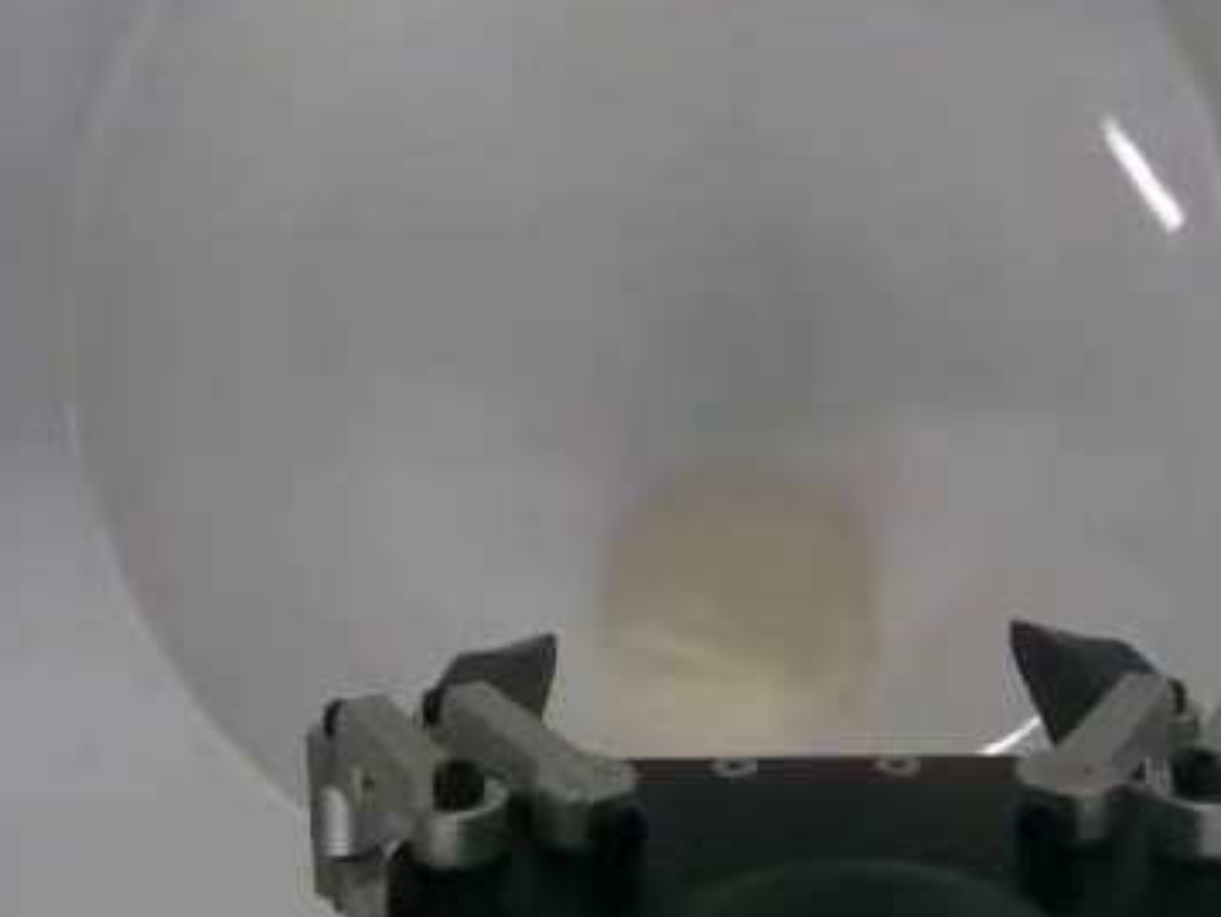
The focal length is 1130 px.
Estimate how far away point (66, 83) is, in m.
0.270
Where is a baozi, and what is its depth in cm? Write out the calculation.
Location: (738, 584)
Opposite edges: (605, 617), (874, 617)
Size in the image = 874 - 605 = 269 px
Actual size ≈ 7.9 cm
Distance from the camera = focal length · actual size / size in the image = 1130 · 7.9 / 269 = 33.2 cm
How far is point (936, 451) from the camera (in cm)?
33.1
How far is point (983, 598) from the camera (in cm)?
33.4
